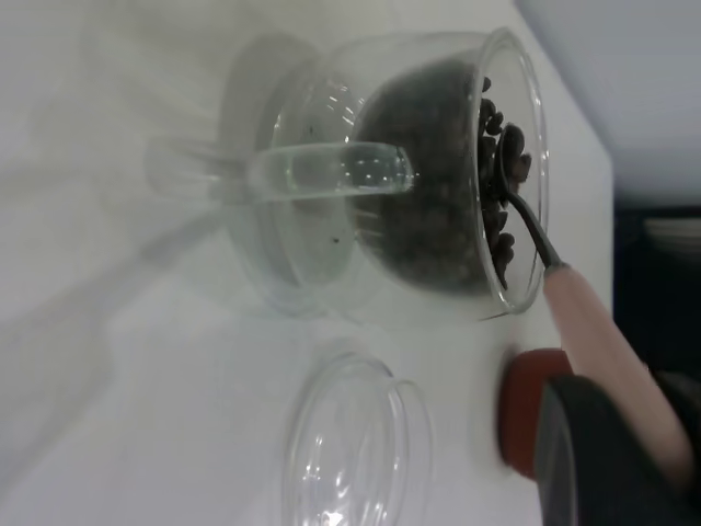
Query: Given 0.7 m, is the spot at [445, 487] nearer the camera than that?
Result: Yes
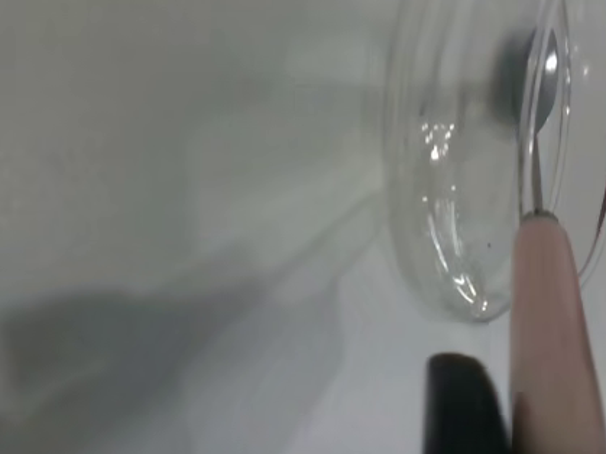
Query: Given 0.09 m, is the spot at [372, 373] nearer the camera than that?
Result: No
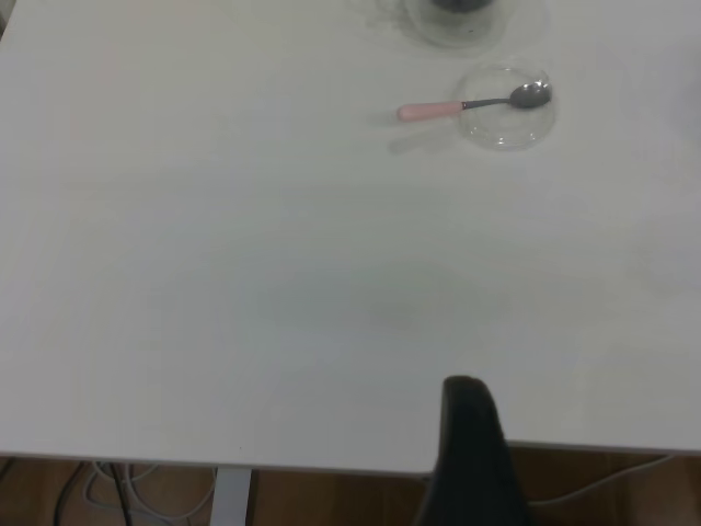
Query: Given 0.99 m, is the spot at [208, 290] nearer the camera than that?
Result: Yes
